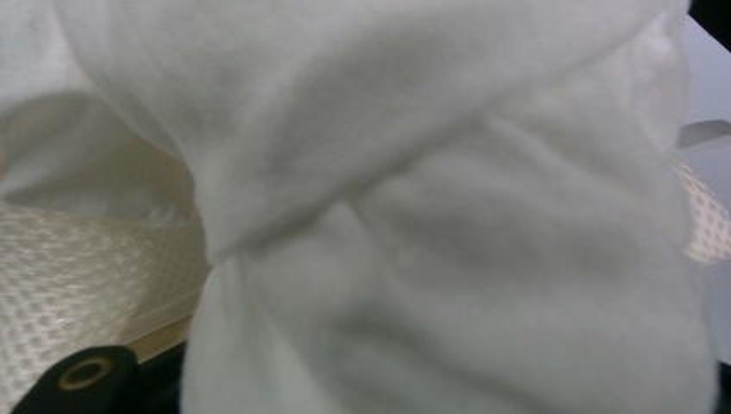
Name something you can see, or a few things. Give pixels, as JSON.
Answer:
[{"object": "cloth", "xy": [447, 214]}]

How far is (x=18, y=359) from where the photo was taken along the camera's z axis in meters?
0.102
